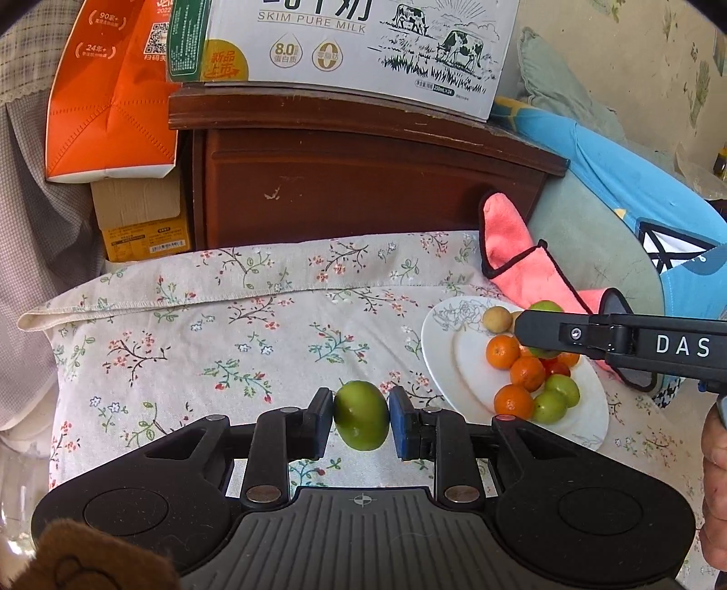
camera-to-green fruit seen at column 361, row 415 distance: 137 mm
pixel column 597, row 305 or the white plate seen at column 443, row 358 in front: the white plate seen at column 443, row 358
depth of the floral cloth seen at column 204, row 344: 244 mm
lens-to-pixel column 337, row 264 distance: 322 mm
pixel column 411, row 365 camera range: 271 mm
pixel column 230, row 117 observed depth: 216 mm
